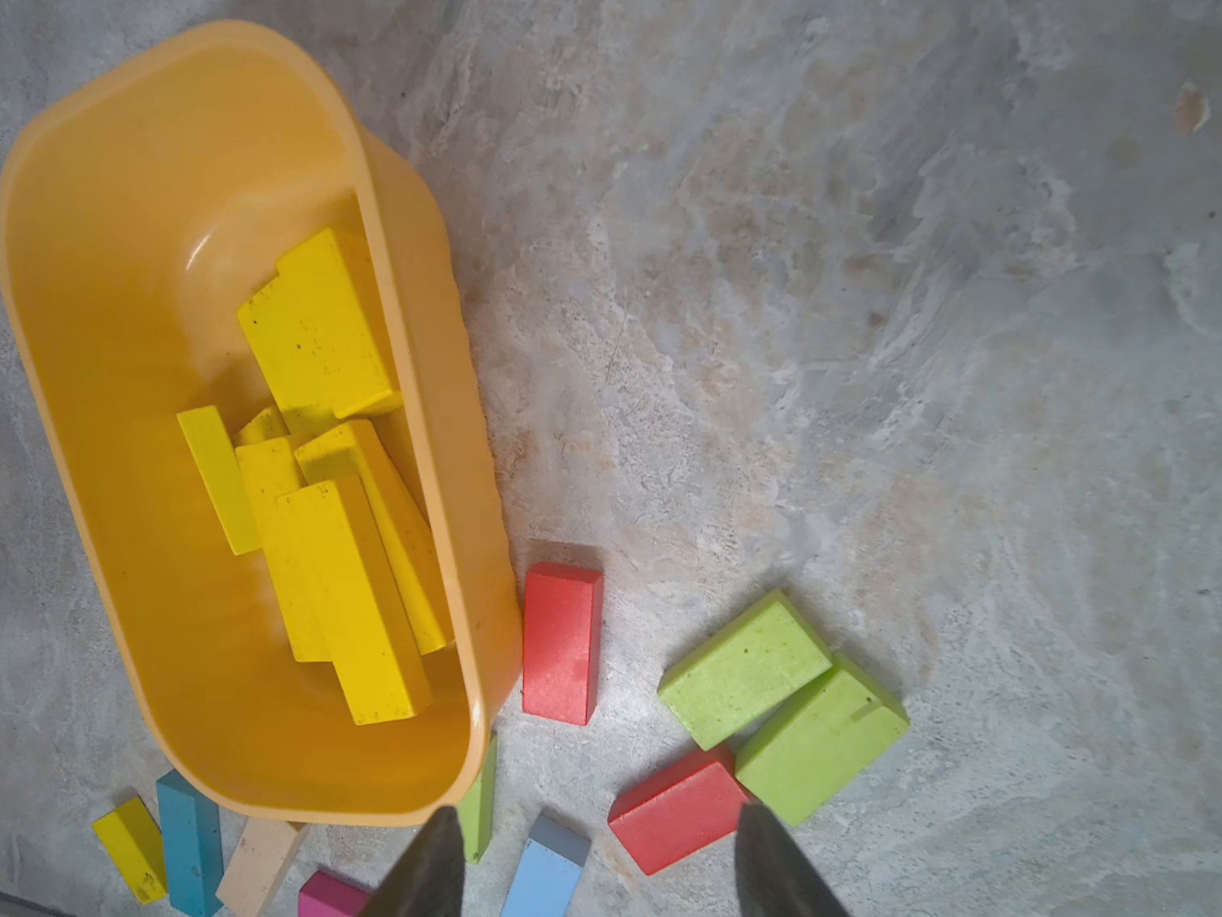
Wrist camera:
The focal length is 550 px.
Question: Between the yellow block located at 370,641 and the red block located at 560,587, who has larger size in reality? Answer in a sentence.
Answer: The yellow block comes out bigger.

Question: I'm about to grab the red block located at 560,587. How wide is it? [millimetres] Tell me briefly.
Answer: About 32 millimetres.

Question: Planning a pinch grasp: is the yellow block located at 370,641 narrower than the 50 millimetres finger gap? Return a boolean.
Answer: True

